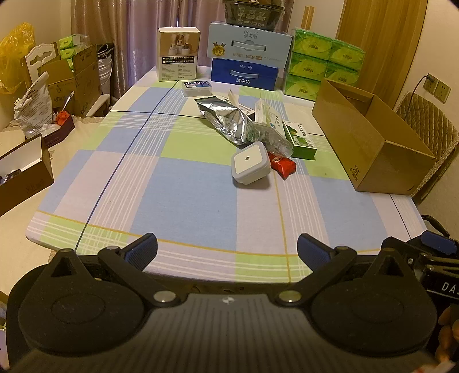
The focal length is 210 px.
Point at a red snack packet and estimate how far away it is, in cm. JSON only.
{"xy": [282, 166], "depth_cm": 39.3}
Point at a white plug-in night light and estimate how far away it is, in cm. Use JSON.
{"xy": [250, 163], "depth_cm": 34.9}
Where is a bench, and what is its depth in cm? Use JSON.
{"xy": [183, 198], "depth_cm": 33.2}
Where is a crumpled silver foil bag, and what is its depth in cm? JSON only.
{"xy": [222, 117], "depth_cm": 47.2}
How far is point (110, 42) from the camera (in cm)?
124.5
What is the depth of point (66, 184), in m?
0.311
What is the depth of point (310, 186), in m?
0.390
